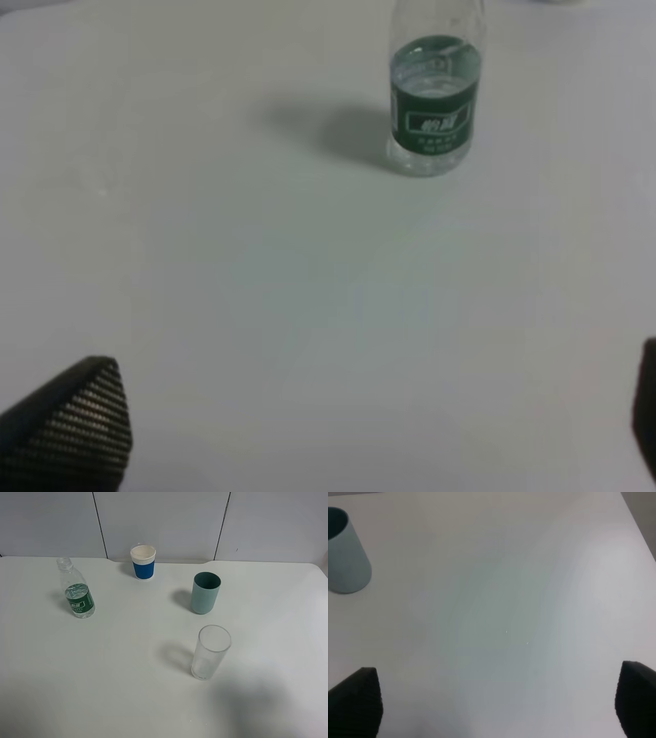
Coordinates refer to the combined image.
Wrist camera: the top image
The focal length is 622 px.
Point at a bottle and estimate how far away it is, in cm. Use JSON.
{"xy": [434, 103], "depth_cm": 39.3}
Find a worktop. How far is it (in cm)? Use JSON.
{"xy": [205, 256], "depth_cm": 43.6}
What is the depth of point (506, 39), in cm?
55.2
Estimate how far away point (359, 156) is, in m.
0.479
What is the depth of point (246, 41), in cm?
59.0
